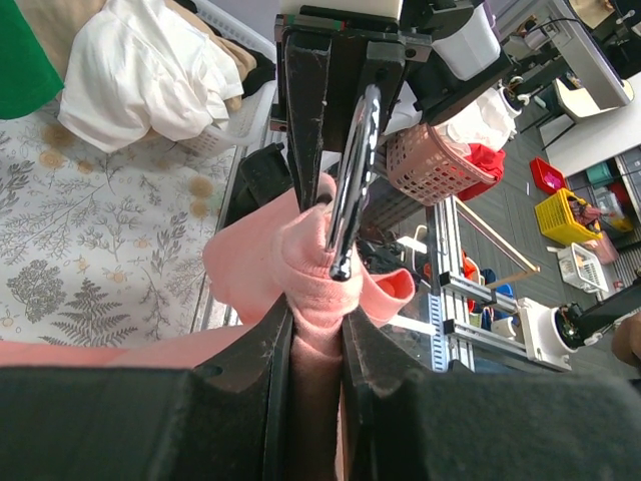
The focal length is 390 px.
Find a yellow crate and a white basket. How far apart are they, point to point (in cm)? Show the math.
Yellow crate: pixel (557, 224), depth ~ 320.7 cm
White basket: pixel (579, 265), depth ~ 333.1 cm
Offset in the image plane ~ 43.4 cm
Depth offset = 333.1 - 320.7 = 12.4 cm
Total distance = sqrt(offset in the image plane**2 + depth offset**2) = sqrt(43.4**2 + 12.4**2) = 45.1 cm
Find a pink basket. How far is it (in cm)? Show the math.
Location: (426, 170)
Edges: (390, 139), (458, 193)
Apparent size = sqrt((458 - 390)**2 + (193 - 139)**2) = 87 px
Actual size ~ 20.1 cm
Distance = focal length * actual size / apparent size = 390 * 20.1 / 87 = 90.1 cm
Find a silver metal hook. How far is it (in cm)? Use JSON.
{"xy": [344, 212], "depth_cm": 11.1}
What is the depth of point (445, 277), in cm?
87.7
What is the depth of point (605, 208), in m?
3.637
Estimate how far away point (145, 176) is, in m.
0.587
